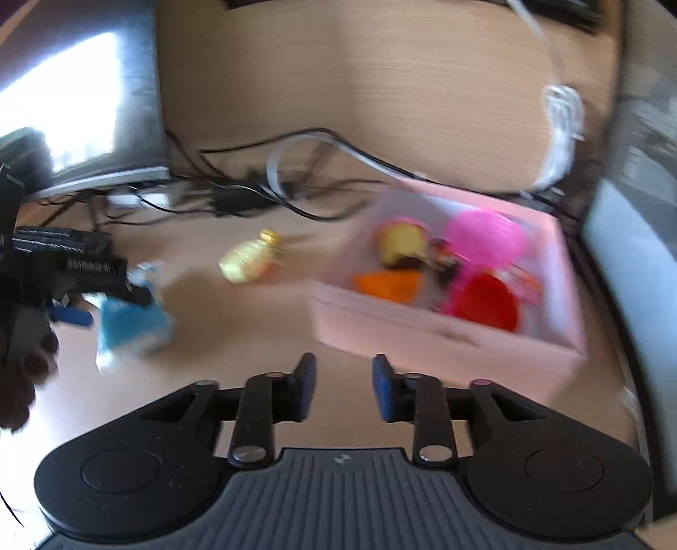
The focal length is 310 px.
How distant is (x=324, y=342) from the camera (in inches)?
10.12

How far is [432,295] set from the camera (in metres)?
0.280

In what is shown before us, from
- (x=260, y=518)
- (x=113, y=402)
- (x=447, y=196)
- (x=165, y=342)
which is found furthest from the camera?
(x=447, y=196)

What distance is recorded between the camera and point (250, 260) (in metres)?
0.301

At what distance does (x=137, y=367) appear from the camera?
0.782 ft

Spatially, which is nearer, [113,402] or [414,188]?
[113,402]

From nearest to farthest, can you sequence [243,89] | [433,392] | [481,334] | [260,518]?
[260,518], [433,392], [481,334], [243,89]

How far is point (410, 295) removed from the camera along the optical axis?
273mm

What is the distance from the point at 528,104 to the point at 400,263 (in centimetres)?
27.9

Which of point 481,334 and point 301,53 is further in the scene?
point 301,53

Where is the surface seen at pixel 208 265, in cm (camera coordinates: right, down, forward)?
(-15.3, -2.6, 33.9)

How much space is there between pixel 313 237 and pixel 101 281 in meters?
0.239

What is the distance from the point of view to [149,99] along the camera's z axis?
10.82 inches

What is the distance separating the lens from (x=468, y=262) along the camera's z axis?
0.919 feet

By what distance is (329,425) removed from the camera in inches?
8.11

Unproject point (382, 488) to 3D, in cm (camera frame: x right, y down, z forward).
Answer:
(0.7, 3.5, 4.8)

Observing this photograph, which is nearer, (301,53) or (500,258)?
(500,258)

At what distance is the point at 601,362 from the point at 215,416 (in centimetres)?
31.8

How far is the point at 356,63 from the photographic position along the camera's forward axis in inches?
12.87

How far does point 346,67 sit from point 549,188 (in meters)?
0.309

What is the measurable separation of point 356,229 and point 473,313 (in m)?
0.122

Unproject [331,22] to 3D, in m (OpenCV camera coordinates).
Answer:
(-0.013, -0.333, 0.291)

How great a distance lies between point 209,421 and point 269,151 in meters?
0.443
